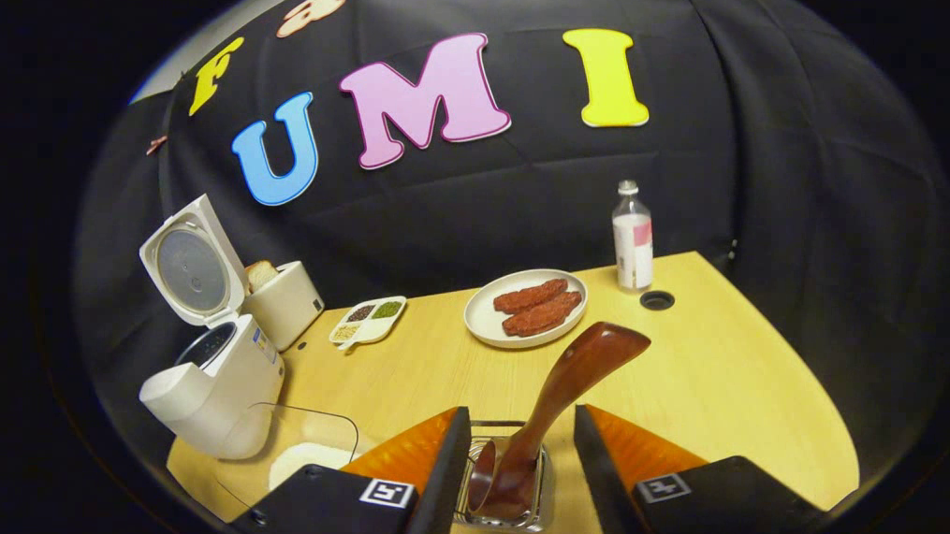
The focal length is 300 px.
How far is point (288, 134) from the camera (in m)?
0.509
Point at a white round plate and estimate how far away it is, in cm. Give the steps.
Position in the image: (481, 315)
Edges: (466, 326), (587, 291)
Size in pixels = √((587 − 466)² + (326 − 291)²) = 126 px
Real size ≈ 20.1 cm
Depth = focal length × real size ÷ size in pixels = 300 × 20.1 ÷ 126 = 47.9 cm
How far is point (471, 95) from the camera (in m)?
0.510
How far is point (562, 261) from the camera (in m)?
0.698
